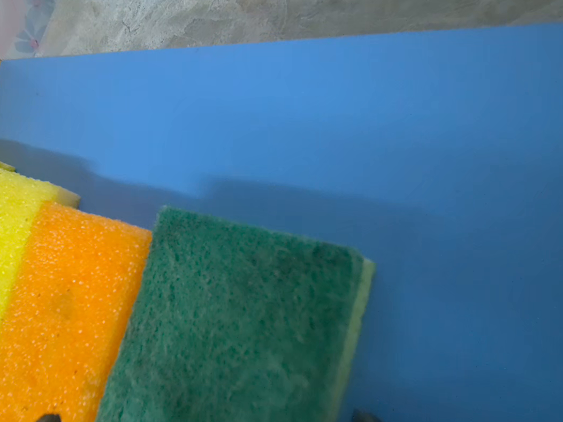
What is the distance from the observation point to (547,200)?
10.3 cm

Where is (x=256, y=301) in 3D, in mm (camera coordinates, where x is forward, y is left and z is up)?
(99, 8, -24)

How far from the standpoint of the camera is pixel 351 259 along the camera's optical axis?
94 mm

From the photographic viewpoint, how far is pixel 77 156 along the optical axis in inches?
6.82

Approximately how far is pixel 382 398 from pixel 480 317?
0.031 metres

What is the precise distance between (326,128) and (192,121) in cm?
5.8

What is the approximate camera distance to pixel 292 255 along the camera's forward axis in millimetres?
99

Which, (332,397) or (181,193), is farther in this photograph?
(181,193)

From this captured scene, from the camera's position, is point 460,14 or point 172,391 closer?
point 172,391

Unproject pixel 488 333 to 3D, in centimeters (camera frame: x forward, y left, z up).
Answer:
(9.8, -4.8, -2.8)

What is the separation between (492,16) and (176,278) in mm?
274

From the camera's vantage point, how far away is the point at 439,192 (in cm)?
11.1

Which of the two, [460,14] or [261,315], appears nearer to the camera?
[261,315]

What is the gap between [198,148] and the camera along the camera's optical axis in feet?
0.477

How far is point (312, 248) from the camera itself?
0.319ft

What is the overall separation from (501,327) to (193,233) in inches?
3.28

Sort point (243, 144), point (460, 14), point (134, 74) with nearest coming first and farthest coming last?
point (243, 144) < point (134, 74) < point (460, 14)

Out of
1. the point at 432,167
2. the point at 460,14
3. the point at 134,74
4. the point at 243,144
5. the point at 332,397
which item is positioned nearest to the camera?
the point at 332,397

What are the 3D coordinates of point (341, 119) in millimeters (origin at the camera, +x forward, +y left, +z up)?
(127, -18, 28)

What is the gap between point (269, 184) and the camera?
0.424ft

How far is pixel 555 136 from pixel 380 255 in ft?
0.160

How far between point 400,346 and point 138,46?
422 mm

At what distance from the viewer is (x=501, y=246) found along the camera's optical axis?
10.3 cm
